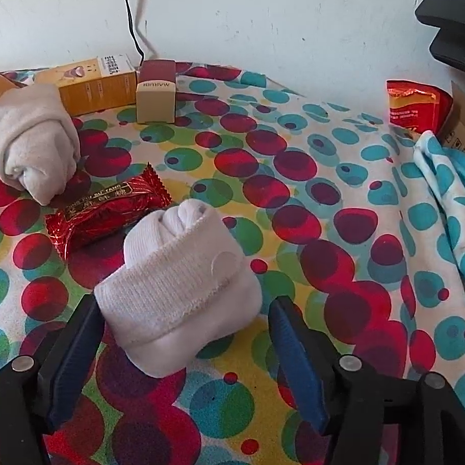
[request] Moving the red candy wrapper the least distance sideways to touch a side border, which border, right or left, would it touch?
[reply] Left
[request] If someone named the wrong side of the rolled white sock at (181, 283) for the red candy wrapper from the camera's view, which side would the error say: right or left?
[reply] Right
[request] Suppose a depth-based mist overlay is applied to the picture. Which of the rolled white sock at (181, 283) or the red candy wrapper would be hidden more by the mist?
[reply] The red candy wrapper
